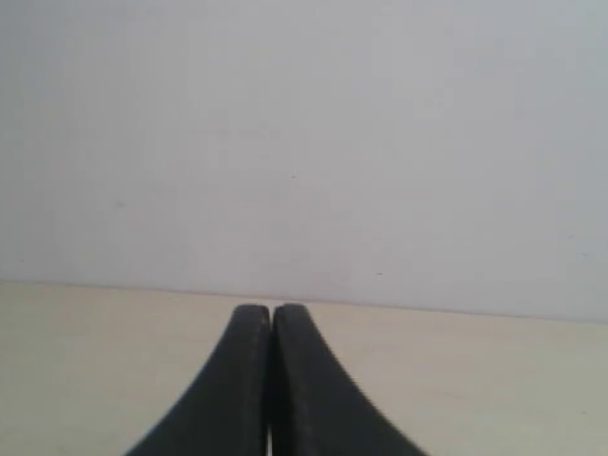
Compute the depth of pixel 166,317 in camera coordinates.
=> Looks like 72.9 cm.
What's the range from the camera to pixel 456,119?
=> I'd say 59.1 cm.
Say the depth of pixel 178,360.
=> Around 66.1 cm.
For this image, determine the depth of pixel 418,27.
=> 55.6 cm, roughly.
